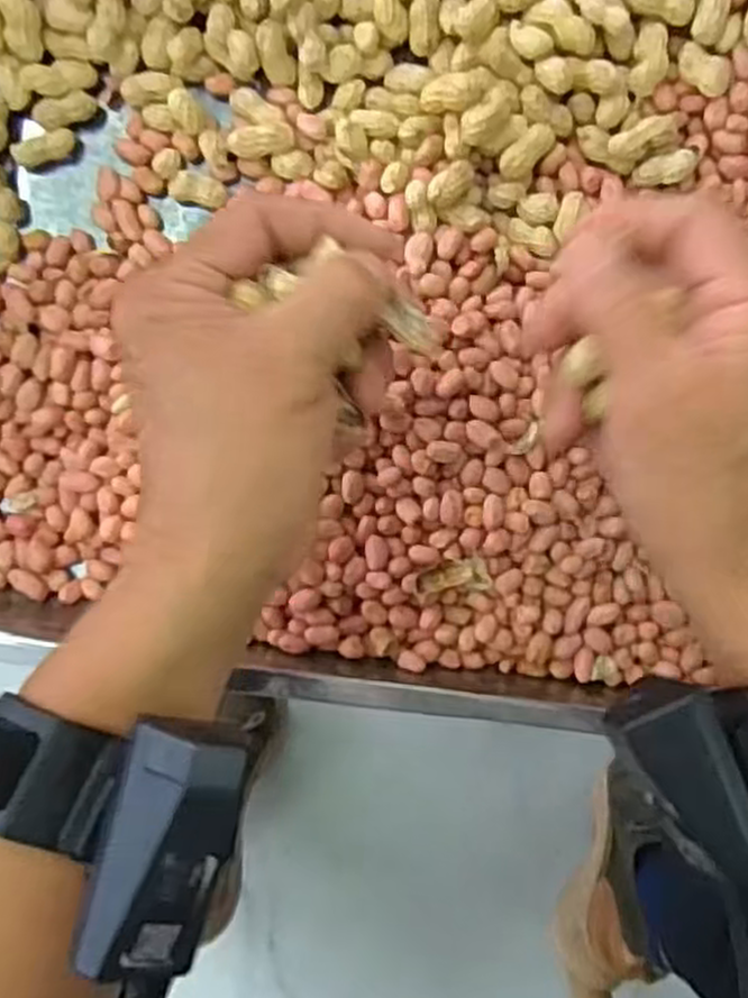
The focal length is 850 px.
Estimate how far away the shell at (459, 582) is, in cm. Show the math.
Edges: (416, 588), (491, 575)
Real size ≈ 3.5 cm
Size in the image = √((491 − 416)² + (588 − 575)²) = 76 px
Distance from the camera = focal length × real size ÷ size in the image = 850 × 3.5 ÷ 76 = 39.1 cm
